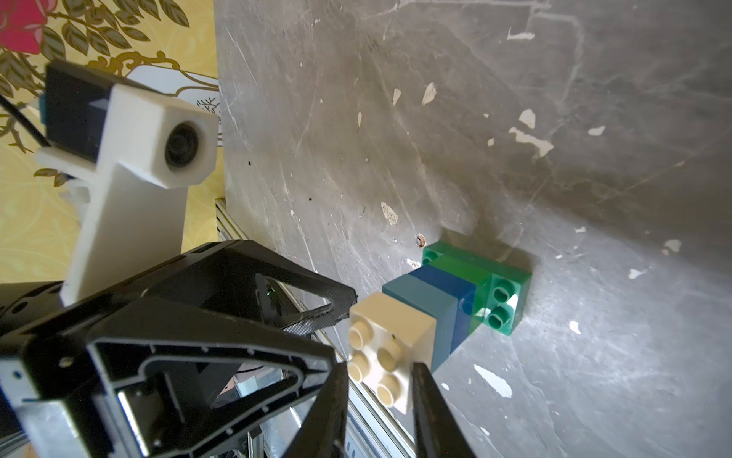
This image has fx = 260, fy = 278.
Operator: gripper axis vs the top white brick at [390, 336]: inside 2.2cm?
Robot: yep
